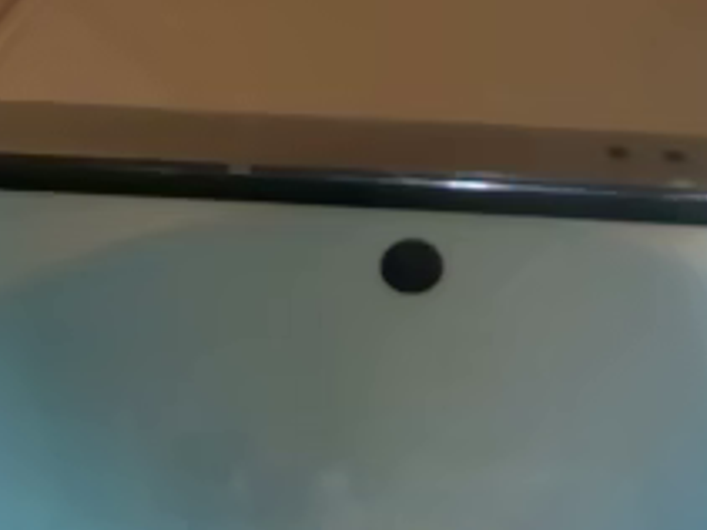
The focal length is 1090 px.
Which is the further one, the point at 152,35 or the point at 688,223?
the point at 152,35

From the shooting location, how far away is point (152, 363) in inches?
2.59

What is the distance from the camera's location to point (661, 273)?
61mm

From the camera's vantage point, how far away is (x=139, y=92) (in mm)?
902

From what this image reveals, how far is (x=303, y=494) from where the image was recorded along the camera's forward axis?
7.0 cm

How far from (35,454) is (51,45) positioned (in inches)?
34.34

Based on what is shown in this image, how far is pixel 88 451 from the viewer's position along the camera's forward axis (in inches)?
2.72

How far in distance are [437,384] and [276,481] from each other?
1.3cm

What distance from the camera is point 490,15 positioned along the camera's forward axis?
2.801 ft

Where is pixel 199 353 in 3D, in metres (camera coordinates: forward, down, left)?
(0.065, 0.005, 0.009)

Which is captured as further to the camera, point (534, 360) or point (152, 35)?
point (152, 35)

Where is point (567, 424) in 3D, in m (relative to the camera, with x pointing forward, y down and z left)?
(0.066, 0.010, -0.013)

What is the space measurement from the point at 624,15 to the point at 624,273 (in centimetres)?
82.5

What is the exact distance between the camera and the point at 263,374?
0.216 ft

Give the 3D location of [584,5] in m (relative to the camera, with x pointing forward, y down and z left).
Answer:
(0.843, -0.196, -0.176)

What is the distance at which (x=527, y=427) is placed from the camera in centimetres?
6.7

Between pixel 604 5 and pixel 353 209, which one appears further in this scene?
pixel 604 5

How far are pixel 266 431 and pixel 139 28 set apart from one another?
855 mm

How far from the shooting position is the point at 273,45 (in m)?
0.881
